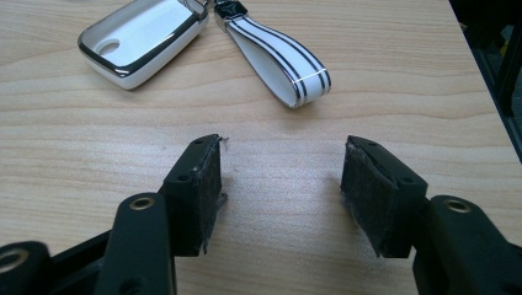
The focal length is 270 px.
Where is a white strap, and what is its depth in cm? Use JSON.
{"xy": [292, 73], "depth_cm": 11.4}
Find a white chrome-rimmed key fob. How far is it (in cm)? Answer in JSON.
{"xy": [134, 39], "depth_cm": 13.2}
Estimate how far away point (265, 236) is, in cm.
10.0
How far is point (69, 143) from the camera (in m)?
0.118
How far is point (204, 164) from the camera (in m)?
0.076
